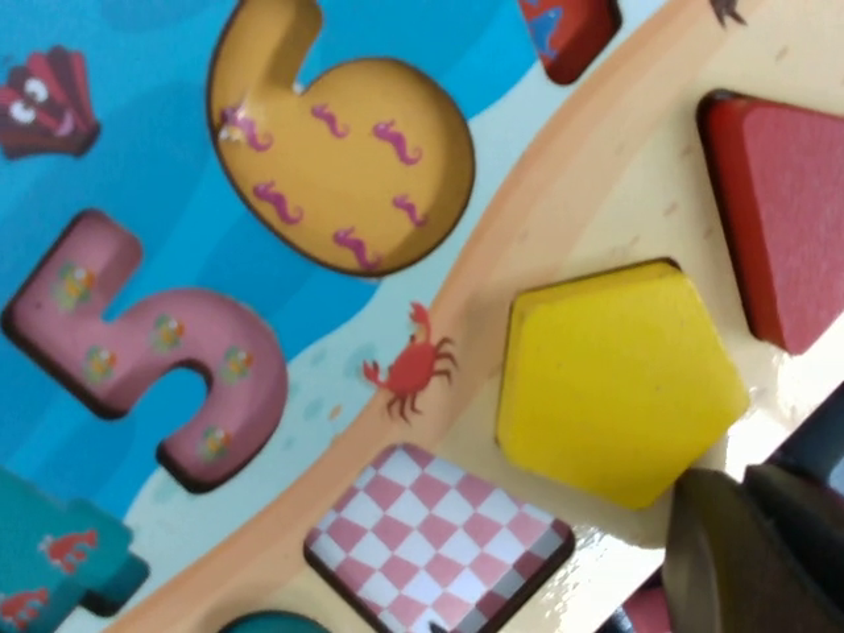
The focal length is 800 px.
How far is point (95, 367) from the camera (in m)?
0.113
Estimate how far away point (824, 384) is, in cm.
12.3
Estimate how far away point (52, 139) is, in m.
0.103
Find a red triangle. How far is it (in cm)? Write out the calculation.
Location: (785, 224)
Edges: (770, 102), (770, 342)
Size in pixels = 342 - 102 = 240 px
Real size ≈ 3.3 cm
Distance from the camera = focal length × real size / size in pixels = 800 × 3.3 / 240 = 11.0 cm
